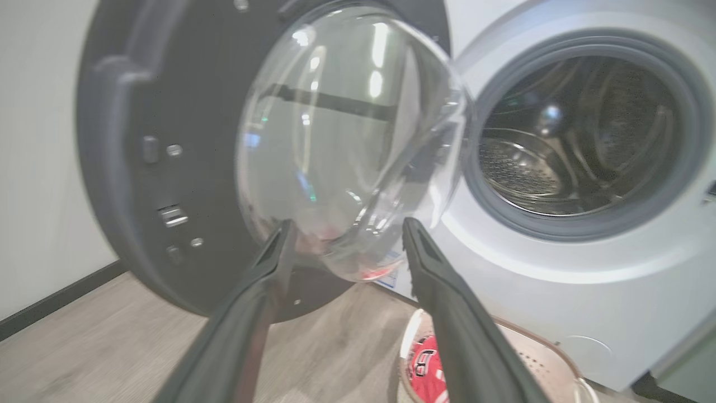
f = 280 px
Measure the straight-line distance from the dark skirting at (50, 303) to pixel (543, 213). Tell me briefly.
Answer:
The 3D distance between the dark skirting at (50, 303) and pixel (543, 213) comes to 118.1cm.
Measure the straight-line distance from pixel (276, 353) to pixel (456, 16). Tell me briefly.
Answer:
The 3D distance between pixel (276, 353) and pixel (456, 16) comes to 72.9cm.
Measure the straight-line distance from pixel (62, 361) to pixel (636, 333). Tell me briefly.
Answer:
The 3D distance between pixel (62, 361) and pixel (636, 333) comes to 115.9cm.
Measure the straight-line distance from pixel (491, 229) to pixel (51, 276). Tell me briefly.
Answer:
The 3D distance between pixel (491, 229) and pixel (51, 276) comes to 108.0cm.
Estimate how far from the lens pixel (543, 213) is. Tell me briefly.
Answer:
Pixel (543, 213) appears at a camera distance of 49.2cm.
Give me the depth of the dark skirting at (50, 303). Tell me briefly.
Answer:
Looking through the camera, the dark skirting at (50, 303) is about 67.6cm away.
